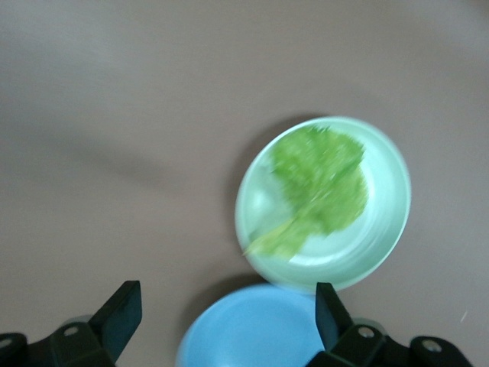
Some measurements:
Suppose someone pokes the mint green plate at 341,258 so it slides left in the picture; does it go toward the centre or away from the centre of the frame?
Toward the centre.

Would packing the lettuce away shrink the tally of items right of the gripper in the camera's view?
Yes.

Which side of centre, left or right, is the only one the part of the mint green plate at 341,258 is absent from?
Left.

